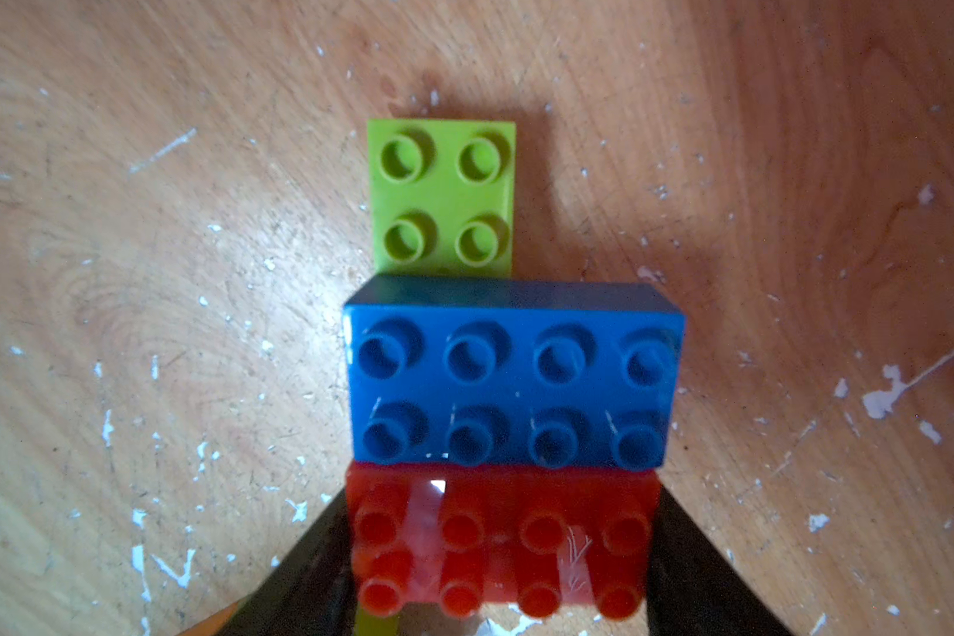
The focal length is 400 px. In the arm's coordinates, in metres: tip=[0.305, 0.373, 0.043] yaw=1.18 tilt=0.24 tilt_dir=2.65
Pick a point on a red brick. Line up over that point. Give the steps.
Red brick: at (537, 504)
Going straight down, the gripper lands at: (506, 505)
Error right in the image ≈ 0.005 m
Error up in the image ≈ 0.016 m
Image right, in the arm's axes = (cos(yaw), sin(yaw)) = (cos(1.18), sin(1.18)) = (0.381, 0.925)
Image up, in the arm's axes = (-sin(yaw), cos(yaw)) = (-0.925, 0.381)
Move = error right * image right + error up * image up = 0.005 * (0.381, 0.925) + 0.016 * (-0.925, 0.381) = (-0.013, 0.011) m
Target = tip + move = (0.305, 0.373) + (-0.013, 0.011) = (0.292, 0.384) m
Distance to move = sqrt((-0.013)^2 + 0.011^2) = 0.017 m
Already lined up (within 0.02 m)? 0.017 < 0.02, so yes
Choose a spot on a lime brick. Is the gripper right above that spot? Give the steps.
Lime brick: at (441, 198)
Going straight down, the gripper lands at: (506, 505)
Error right in the image ≈ -0.015 m
Error up in the image ≈ 0.067 m
Image right, in the arm's axes = (cos(yaw), sin(yaw)) = (cos(1.18), sin(1.18)) = (0.381, 0.925)
Image up, in the arm's axes = (-sin(yaw), cos(yaw)) = (-0.925, 0.381)
Move = error right * image right + error up * image up = -0.015 * (0.381, 0.925) + 0.067 * (-0.925, 0.381) = (-0.068, 0.012) m
Target = tip + move = (0.305, 0.373) + (-0.068, 0.012) = (0.237, 0.385) m
Distance to move = sqrt((-0.068)^2 + 0.012^2) = 0.069 m
Lined up (within 0.02 m)? 0.069 >= 0.02, so no
